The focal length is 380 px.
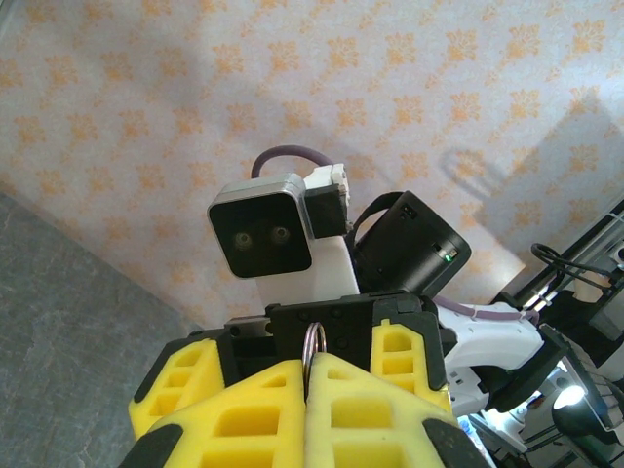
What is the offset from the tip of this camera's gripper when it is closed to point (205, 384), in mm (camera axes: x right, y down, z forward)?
(-42, 25, 58)

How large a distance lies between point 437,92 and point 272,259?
0.560 m

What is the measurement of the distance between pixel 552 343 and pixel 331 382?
1.467 feet

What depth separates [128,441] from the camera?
0.452 meters

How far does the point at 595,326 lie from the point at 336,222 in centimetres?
66.7

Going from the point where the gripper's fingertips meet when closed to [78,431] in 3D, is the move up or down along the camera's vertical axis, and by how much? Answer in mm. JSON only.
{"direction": "down", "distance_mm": 185}

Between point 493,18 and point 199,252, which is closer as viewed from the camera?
point 493,18

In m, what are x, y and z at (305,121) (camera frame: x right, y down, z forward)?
(-0.003, -0.193, 0.650)

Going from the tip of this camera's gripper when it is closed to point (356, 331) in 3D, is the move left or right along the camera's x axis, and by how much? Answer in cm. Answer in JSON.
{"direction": "right", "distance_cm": 2.1}

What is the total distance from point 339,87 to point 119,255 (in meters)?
0.514

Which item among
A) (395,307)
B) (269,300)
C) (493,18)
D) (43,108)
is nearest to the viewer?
(395,307)

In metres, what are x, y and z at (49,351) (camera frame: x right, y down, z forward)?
(-0.323, 0.146, 0.475)

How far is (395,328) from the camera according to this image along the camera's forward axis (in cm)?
14.9

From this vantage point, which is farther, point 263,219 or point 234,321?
point 234,321

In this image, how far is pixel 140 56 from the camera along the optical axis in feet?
2.059

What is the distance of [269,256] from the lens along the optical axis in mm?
179

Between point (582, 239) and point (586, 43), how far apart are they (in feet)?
1.049

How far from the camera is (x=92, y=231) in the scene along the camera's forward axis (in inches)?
28.48

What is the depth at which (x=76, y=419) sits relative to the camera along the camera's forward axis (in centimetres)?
43.3

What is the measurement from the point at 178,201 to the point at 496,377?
570mm

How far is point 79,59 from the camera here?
2.075ft

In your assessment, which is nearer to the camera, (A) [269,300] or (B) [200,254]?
(A) [269,300]

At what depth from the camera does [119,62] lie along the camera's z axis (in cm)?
63.2

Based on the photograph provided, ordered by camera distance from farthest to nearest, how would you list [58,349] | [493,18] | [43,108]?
[43,108], [493,18], [58,349]

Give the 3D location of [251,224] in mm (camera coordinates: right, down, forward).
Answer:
(-25, -5, 173)

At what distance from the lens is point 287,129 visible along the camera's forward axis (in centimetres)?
65.5

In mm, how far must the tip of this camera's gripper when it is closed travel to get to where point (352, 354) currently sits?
88
